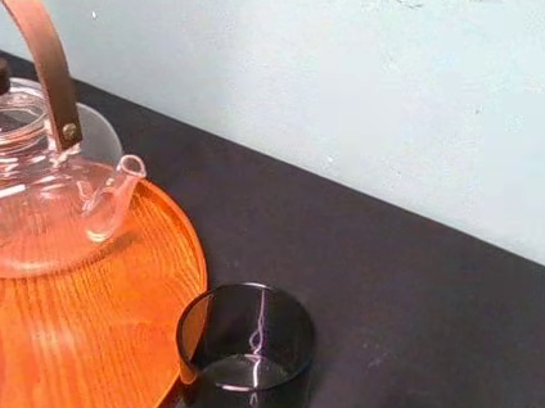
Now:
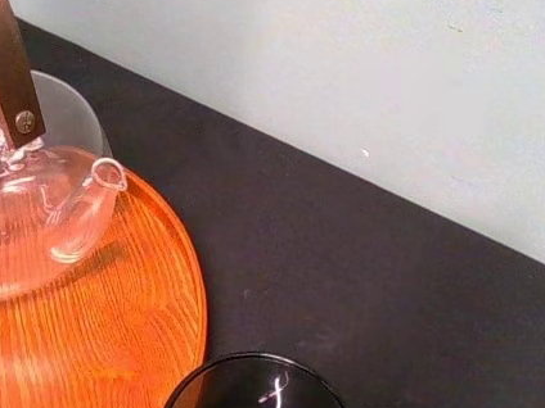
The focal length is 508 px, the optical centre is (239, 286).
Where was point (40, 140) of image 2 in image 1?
[78, 146]
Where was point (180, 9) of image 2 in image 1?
[175, 50]
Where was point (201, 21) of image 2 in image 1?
[192, 59]
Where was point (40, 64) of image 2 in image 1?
hidden
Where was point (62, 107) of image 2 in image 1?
[90, 124]
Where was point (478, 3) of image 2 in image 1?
[401, 36]
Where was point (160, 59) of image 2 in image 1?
[158, 91]
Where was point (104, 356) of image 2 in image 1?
[128, 310]
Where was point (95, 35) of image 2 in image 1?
[102, 74]
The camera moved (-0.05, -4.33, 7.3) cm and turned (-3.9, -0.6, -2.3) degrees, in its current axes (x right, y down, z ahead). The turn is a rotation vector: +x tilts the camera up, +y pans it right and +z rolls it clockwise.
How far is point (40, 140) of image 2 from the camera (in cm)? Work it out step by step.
In image 1: (78, 146)
Lens distortion: small
Corrected for the turn = (78, 146) rotated by (3.9, 0.6, 2.3) degrees = (87, 102)
Disparity in x = 87 - 40 = 47 px
Pixels from centre = 87 - 239 = -152 px
Depth = (focal length × move right - pixels from centre × move ahead) / disparity = (508 × (-0.05) - (-152) × 7.3) / 47 = (-25.4 - (-1109.6)) / 47 = 1084.2 / 47 = 23.1 cm
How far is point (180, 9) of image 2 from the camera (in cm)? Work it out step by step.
In image 1: (175, 50)
Lens distortion: small
Corrected for the turn = (175, 50) rotated by (3.9, 0.6, 2.3) degrees = (189, 4)
Disparity in x = 189 - 180 = 9 px, too small to triangulate
Depth ≈ 38.6 cm
